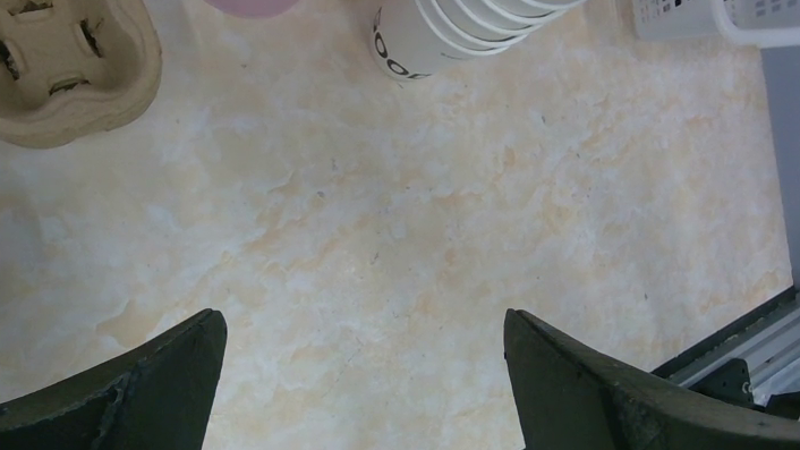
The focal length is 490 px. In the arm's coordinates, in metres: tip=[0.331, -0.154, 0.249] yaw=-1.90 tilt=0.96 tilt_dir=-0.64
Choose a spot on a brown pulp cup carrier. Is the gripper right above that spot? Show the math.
Brown pulp cup carrier: pixel (39, 56)
Spot straight below the gripper: (239, 292)
Gap right in the picture ≈ -0.123 m
Gap up in the picture ≈ 0.140 m
Picture right, in the arm's axes = (cos(yaw), sin(yaw)) = (cos(-1.90), sin(-1.90)) = (-0.323, -0.946)
Picture up, in the arm's axes = (-sin(yaw), cos(yaw)) = (0.946, -0.323)
Move = gap right * picture right + gap up * picture up = -0.123 * (-0.323, -0.946) + 0.140 * (0.946, -0.323) = (0.172, 0.071) m
Target = tip + move = (0.331, -0.154) + (0.172, 0.071) = (0.503, -0.083) m
Length of the move = sqrt(0.172^2 + 0.071^2) = 0.186 m
Lined up (within 0.02 m)? 0.186 >= 0.02, so no
